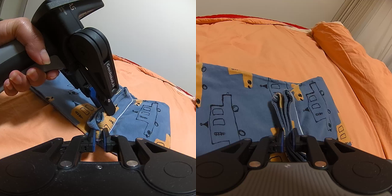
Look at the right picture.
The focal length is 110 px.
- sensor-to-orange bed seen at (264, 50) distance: 29.1 centimeters.
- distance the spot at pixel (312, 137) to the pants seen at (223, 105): 13.0 centimeters.
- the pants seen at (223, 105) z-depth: 14.0 centimeters.
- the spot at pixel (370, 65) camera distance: 37.0 centimeters.
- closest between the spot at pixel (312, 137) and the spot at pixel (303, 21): The spot at pixel (312, 137).
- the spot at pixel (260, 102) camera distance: 18.0 centimeters.
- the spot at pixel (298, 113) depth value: 18.6 centimeters.
